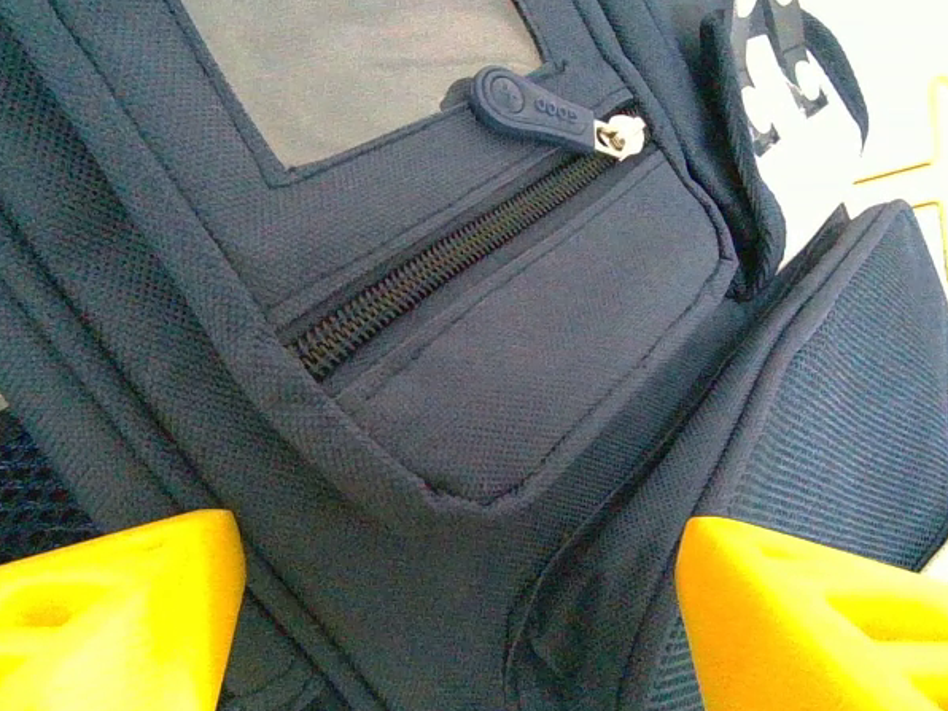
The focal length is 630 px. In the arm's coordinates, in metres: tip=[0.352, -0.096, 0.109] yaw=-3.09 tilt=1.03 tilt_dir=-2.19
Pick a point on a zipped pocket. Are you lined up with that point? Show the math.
Zipped pocket: at (505, 357)
Going straight down, the gripper lands at: (424, 544)
Gap right in the picture ≈ 0.012 m
Gap up in the picture ≈ 0.031 m
Picture right, in the arm's axes = (cos(yaw), sin(yaw)) = (cos(-3.09), sin(-3.09)) = (-0.999, -0.052)
Picture up, in the arm's axes = (-sin(yaw), cos(yaw)) = (0.052, -0.999)
Move = gap right × picture right + gap up × picture up = 0.012 × (-0.999, -0.052) + 0.031 × (0.052, -0.999) = (-0.010, -0.032) m
Target = tip + move = (0.352, -0.096) + (-0.010, -0.032) = (0.342, -0.128) m
Distance to move = √((-0.010)² + (-0.032)²) = 0.034 m
Lined up (within 0.02 m)? 0.034 ≥ 0.02, so no
